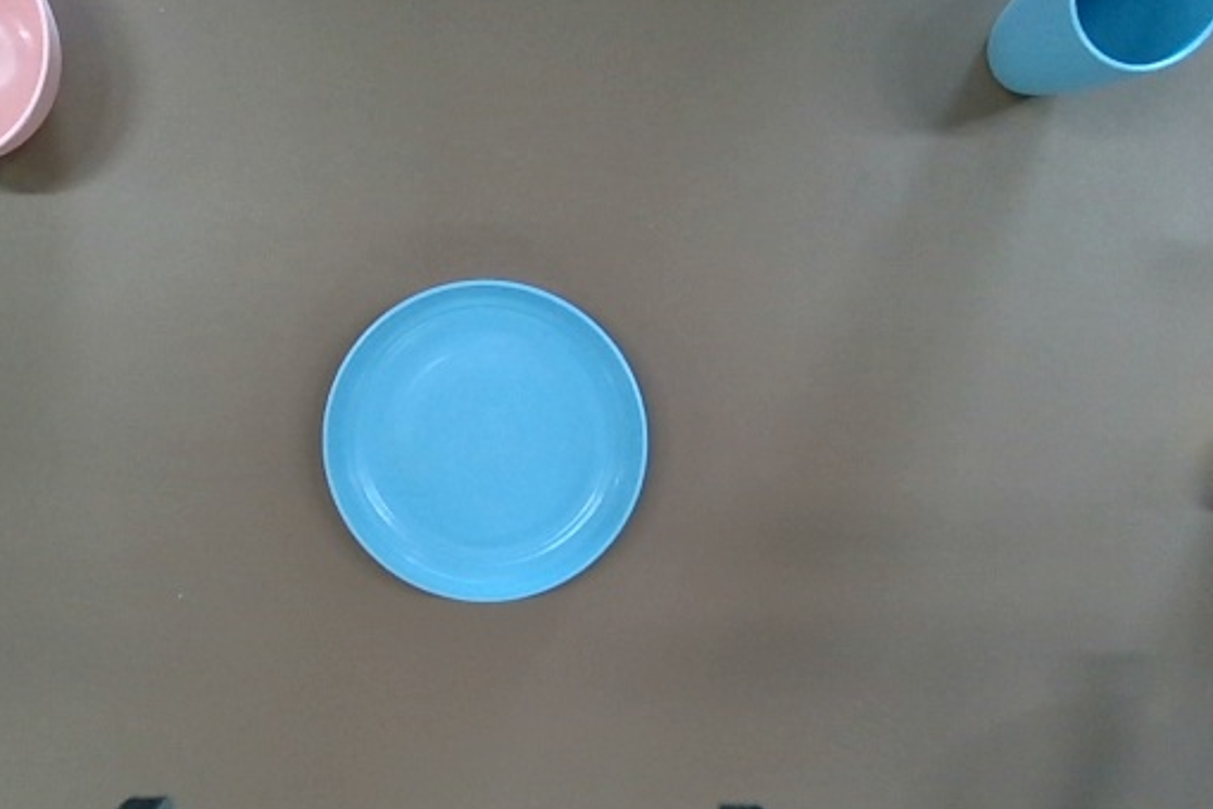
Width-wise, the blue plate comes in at 200 millimeters.
